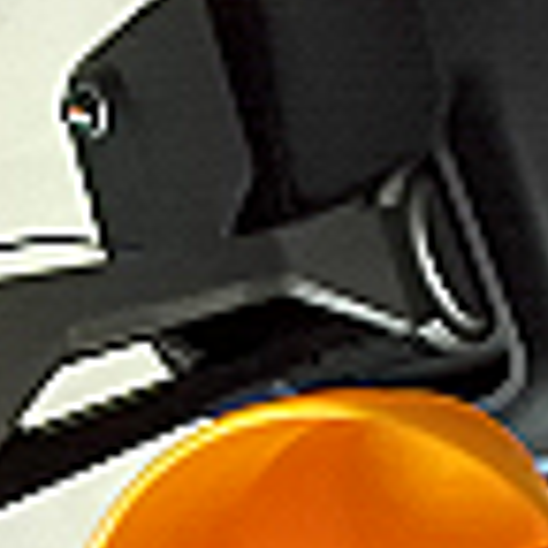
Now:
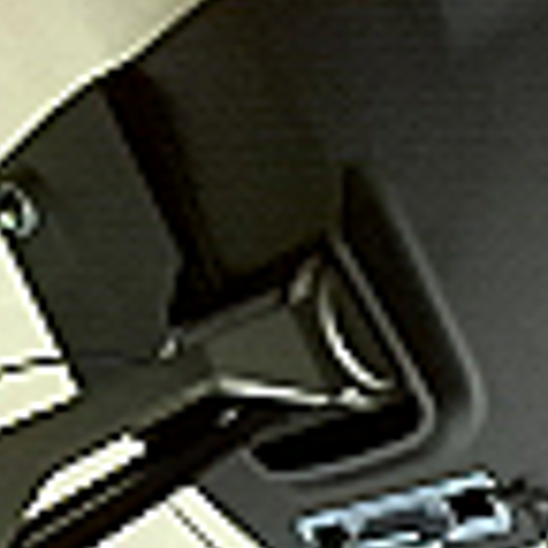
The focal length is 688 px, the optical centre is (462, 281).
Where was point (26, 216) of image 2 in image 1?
[100, 118]
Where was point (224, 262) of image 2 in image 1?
[300, 187]
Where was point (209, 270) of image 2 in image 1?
[283, 193]
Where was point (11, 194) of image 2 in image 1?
[88, 93]
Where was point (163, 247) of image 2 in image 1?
[239, 160]
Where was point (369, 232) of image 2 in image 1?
[477, 146]
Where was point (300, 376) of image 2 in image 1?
[381, 295]
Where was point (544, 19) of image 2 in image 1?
out of view
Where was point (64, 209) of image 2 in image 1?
[140, 114]
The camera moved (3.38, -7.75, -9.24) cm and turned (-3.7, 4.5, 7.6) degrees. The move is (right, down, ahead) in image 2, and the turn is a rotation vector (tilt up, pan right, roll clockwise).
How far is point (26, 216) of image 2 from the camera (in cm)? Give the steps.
In image 1: (100, 118)
Lens distortion: small
Corrected for the turn = (100, 118) rotated by (3.7, -4.5, -7.6) degrees = (-2, 118)
Shift in y = 118 - 216 = -98 px
Pixels from centre = 118 - 281 = -163 px
Depth = (focal length × move down - pixels from centre × move ahead) / shift = (688 × (-7.75) - (-163) × (-9.24)) / (-98) = (-5332 - 1506.12) / (-98) = -6838.12 / (-98) = 69.8 cm
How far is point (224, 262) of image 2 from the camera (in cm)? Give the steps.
In image 1: (300, 187)
Lens distortion: small
Corrected for the turn = (300, 187) rotated by (3.7, -4.5, -7.6) degrees = (225, 165)
Shift in y = 165 - 262 = -97 px
Pixels from centre = 165 - 281 = -116 px
Depth = (focal length × move down - pixels from centre × move ahead) / shift = (688 × (-7.75) - (-116) × (-9.24)) / (-97) = (-5332 - 1071.84) / (-97) = -6403.84 / (-97) = 66.0 cm
